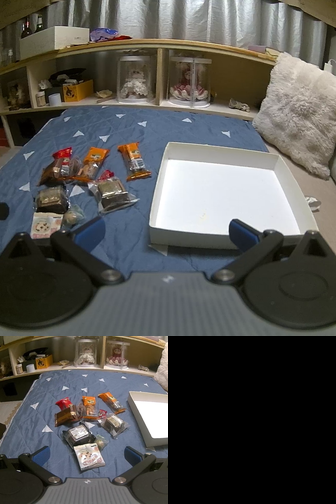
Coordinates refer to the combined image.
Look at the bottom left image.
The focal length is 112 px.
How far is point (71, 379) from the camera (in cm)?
60.8
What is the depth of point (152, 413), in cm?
45.2
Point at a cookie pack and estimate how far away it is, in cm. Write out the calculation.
Pixel: (89, 456)
Endpoints: (77, 460), (100, 452)
Apparent size = sqrt((100 - 77)^2 + (460 - 452)^2) = 24 px
Real size ≈ 6.3 cm
Depth = focal length * real size / apparent size = 112 * 6.3 / 24 = 29.4 cm
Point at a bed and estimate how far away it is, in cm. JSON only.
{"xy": [27, 428], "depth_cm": 35.0}
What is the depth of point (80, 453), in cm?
28.8
